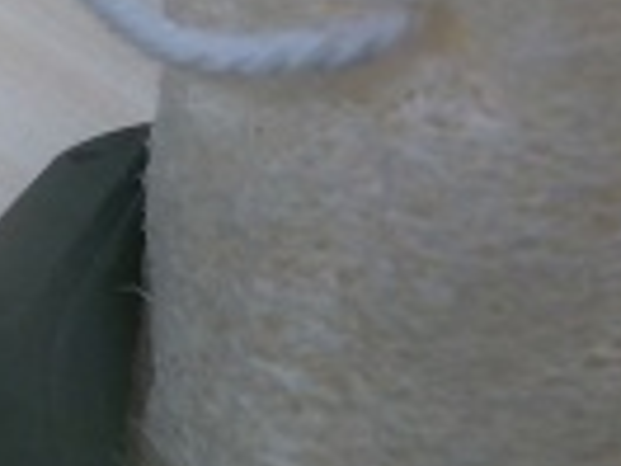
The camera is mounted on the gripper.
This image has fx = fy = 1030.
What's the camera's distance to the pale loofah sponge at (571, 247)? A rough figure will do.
6 cm
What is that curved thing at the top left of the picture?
It is a loop of pale, twisted cord.
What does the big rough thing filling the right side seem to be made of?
It seems to be made of coarse, pale natural fibres, like a loofah.
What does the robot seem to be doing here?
Reaching for or handling a fibrous scrubber
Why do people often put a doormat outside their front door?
To wipe dirt off shoes
